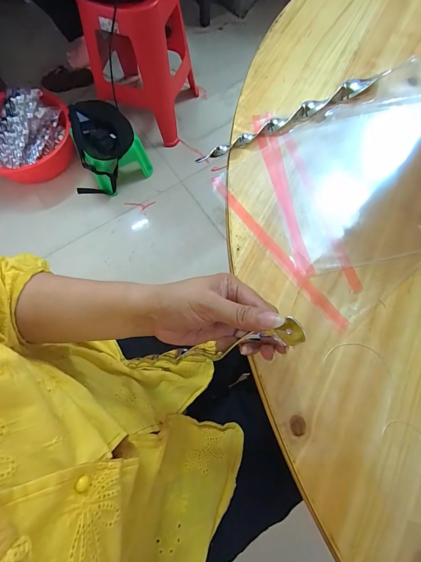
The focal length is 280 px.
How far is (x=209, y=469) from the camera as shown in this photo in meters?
0.35

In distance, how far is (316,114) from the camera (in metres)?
0.37

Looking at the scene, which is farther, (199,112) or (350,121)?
(199,112)

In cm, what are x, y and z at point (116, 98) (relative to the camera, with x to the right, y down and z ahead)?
(-38.1, -73.7, 115.1)

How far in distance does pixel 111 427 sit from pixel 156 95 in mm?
1296

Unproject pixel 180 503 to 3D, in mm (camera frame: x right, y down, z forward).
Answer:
(-36, 263, 338)

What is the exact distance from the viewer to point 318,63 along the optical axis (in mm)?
408

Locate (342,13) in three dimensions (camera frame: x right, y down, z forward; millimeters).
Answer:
(207, -420, 446)

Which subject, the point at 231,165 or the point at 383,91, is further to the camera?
the point at 383,91

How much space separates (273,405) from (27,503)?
0.20 meters

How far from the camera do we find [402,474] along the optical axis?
0.25 meters

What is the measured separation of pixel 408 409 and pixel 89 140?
1.18 metres

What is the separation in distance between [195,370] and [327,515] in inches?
8.76

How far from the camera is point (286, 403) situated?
26.6 cm

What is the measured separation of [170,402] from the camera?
381 mm

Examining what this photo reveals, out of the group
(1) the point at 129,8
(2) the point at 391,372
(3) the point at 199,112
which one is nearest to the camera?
(2) the point at 391,372

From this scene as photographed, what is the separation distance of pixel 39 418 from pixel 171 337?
11.3 cm

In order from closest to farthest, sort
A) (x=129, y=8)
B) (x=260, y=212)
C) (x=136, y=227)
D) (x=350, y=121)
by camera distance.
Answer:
1. (x=260, y=212)
2. (x=350, y=121)
3. (x=129, y=8)
4. (x=136, y=227)

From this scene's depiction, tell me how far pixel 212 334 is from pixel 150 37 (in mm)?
1169

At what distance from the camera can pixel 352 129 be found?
1.237 ft

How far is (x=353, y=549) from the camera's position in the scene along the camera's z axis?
0.23 m

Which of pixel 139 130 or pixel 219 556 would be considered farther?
pixel 139 130

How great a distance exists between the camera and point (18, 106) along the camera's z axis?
1.10 metres
